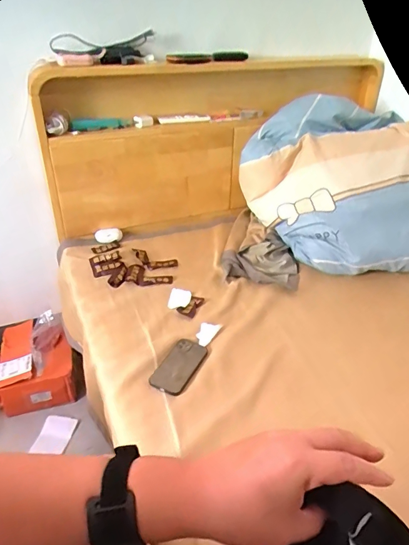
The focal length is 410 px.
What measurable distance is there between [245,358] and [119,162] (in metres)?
0.67

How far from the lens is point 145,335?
3.067 ft

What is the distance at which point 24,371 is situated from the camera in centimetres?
122.1

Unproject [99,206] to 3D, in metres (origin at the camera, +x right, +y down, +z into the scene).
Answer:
(-0.313, -0.196, 1.220)

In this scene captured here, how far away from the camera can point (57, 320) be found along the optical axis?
132.0cm

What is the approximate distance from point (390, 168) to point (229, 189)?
1.625 feet

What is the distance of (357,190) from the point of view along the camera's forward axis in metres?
1.08

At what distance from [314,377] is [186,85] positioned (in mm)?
915

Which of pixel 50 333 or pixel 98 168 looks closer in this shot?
pixel 98 168

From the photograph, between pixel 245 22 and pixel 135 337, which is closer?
pixel 135 337

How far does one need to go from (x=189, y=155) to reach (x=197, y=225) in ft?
0.74

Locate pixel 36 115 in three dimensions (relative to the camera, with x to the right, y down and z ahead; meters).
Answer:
(-0.478, -0.446, 1.169)

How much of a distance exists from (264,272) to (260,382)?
0.38 meters

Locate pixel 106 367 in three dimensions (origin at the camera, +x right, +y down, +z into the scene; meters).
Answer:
(-0.213, 0.205, 0.890)

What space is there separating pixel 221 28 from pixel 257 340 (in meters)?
0.88

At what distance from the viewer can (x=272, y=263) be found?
45.52 inches

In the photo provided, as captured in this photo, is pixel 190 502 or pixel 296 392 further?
pixel 296 392

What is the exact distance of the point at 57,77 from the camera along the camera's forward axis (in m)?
1.02

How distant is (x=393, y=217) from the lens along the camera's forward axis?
3.545ft

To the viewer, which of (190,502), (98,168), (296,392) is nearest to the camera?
(190,502)

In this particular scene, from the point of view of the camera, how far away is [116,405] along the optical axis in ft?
2.66

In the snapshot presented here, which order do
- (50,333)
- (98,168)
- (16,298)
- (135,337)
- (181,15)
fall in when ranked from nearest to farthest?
(135,337)
(181,15)
(98,168)
(50,333)
(16,298)

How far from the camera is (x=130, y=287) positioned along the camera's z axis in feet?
3.58
